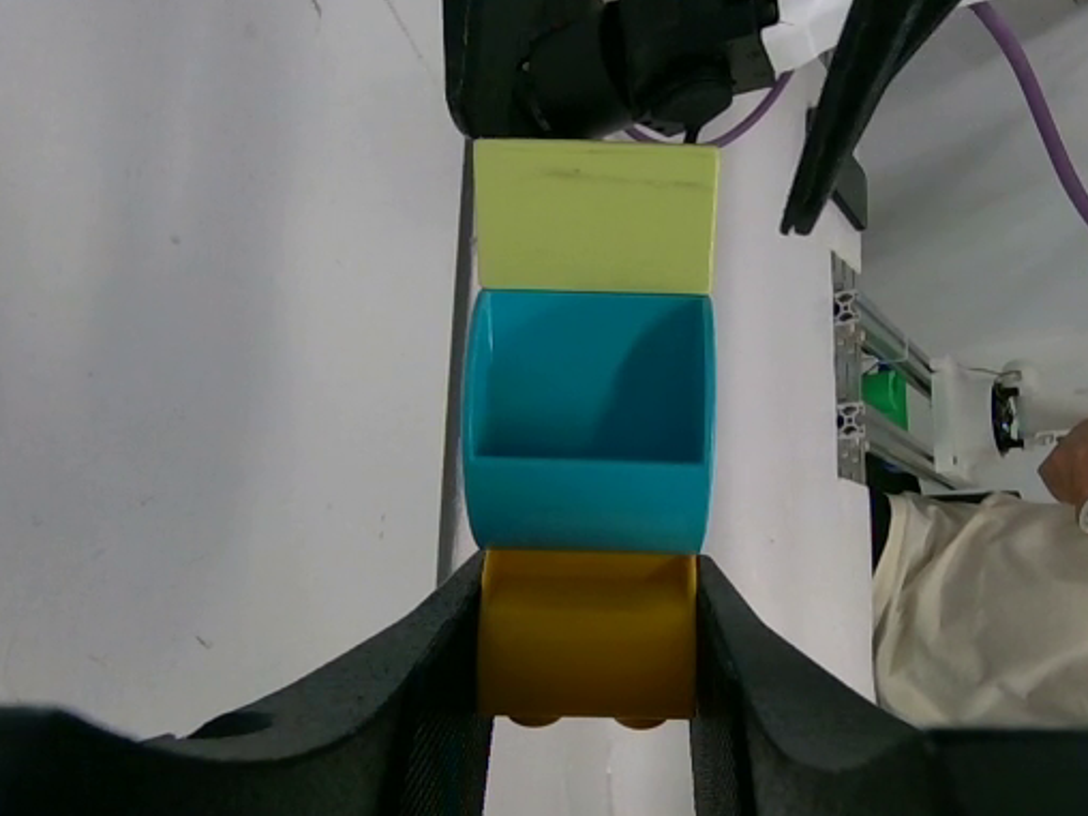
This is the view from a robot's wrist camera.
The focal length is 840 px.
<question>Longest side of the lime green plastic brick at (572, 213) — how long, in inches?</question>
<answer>It's 1.2 in long.</answer>
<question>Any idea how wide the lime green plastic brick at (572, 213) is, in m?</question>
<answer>About 0.018 m, judging by the image.</answer>
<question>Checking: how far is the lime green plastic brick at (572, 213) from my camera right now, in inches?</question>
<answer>I'd say 4.1 in.</answer>
